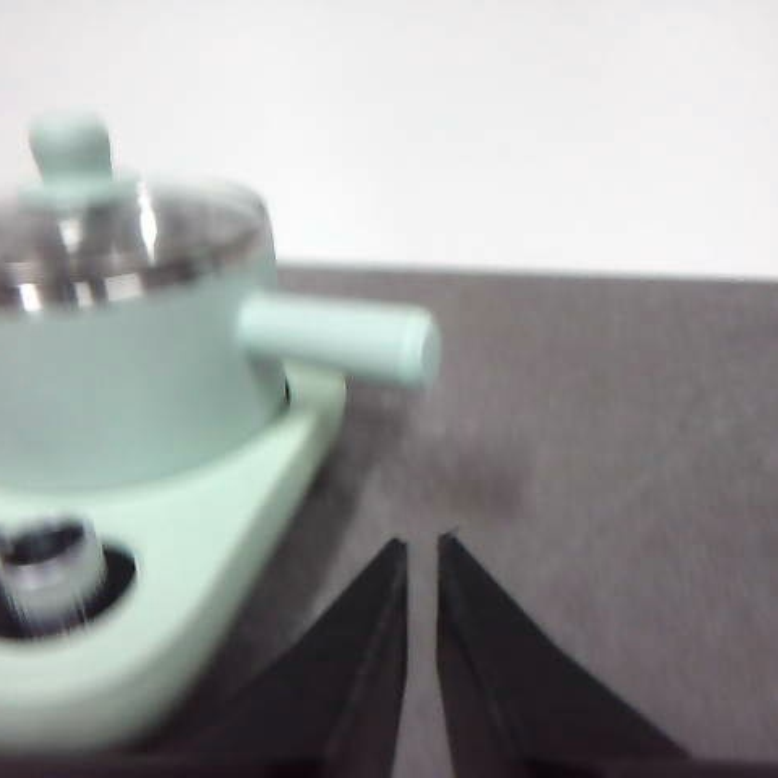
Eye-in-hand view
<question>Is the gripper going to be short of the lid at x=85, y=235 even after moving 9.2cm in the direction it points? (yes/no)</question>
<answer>Yes</answer>
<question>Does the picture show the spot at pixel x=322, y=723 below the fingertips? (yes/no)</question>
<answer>Yes.</answer>
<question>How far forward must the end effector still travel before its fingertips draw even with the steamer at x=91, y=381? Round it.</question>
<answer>Around 16cm forward.</answer>
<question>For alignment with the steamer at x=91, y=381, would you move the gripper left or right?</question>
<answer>Left, that's it.</answer>
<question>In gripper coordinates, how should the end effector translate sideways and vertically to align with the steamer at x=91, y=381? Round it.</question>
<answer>It's 12cm left and 3cm down in the gripper's frame.</answer>
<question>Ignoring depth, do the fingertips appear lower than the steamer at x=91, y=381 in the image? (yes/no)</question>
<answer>Yes.</answer>
